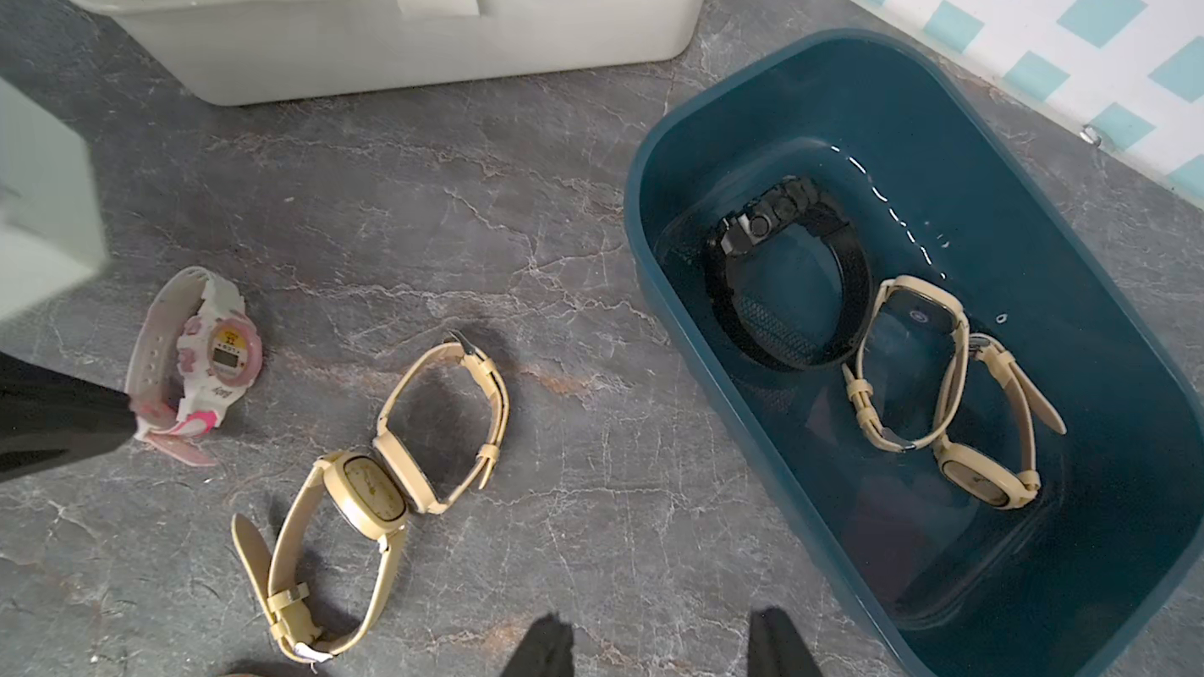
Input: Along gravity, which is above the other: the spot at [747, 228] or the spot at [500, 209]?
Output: the spot at [747, 228]
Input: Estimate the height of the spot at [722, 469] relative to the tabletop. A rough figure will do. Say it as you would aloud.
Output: zero millimetres
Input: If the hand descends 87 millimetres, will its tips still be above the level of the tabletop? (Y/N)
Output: Y
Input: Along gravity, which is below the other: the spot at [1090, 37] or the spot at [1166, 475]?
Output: the spot at [1090, 37]
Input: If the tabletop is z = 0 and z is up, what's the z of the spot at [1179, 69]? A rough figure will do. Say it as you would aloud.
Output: thirty-two millimetres
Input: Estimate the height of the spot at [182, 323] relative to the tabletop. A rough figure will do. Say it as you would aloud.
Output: fifteen millimetres
